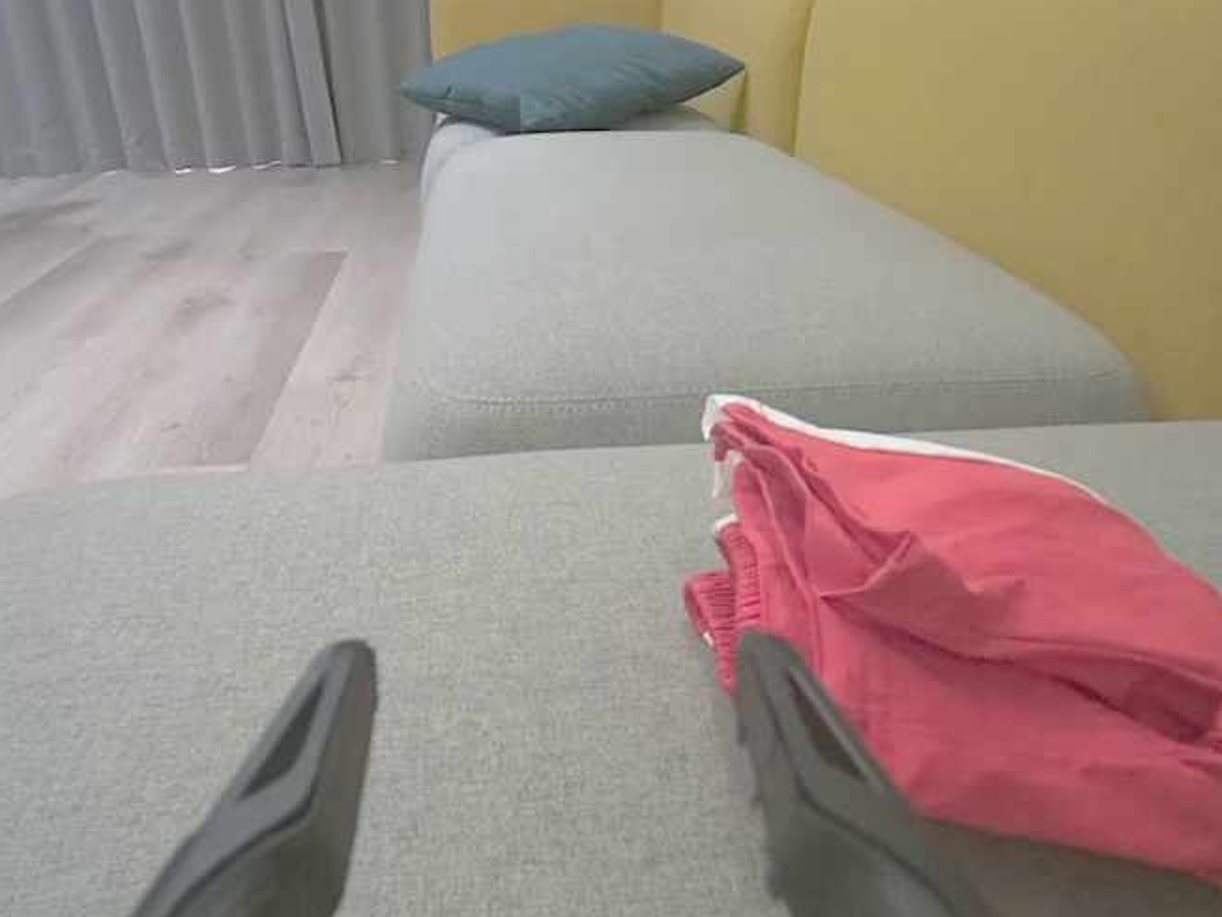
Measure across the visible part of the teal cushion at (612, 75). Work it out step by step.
Physical span ≈ 64.5 cm
Endpoints: (401, 85), (739, 70)
Apparent span = √((739 − 401)² + (85 − 70)²) = 338 px
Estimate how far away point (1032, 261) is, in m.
0.851
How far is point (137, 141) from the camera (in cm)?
340.4
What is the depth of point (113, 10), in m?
3.166
